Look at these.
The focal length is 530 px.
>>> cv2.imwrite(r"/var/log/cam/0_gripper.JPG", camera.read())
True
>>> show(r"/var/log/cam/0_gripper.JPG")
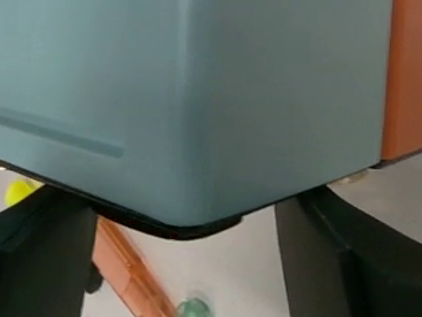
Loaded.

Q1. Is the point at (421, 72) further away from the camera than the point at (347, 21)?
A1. Yes.

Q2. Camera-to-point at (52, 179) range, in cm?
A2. 10.6

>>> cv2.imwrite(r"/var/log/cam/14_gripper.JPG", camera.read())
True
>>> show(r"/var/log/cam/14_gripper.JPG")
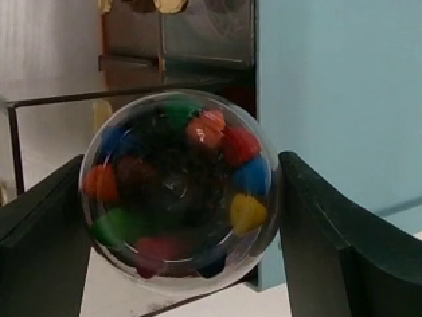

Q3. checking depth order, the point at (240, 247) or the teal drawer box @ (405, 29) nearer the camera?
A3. point at (240, 247)

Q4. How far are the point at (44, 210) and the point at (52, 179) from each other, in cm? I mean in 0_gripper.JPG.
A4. 0.6

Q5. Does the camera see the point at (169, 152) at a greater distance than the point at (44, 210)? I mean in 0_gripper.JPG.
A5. No.

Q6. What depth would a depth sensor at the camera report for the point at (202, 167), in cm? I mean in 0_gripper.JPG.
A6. 8.1

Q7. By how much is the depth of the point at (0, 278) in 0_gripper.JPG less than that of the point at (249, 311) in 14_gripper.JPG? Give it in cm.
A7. 32.5

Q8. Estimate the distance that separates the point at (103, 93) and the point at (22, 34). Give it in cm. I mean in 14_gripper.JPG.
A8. 13.8

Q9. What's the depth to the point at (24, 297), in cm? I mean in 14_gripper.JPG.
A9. 9.2

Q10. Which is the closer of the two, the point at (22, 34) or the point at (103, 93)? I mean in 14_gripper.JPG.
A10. point at (103, 93)

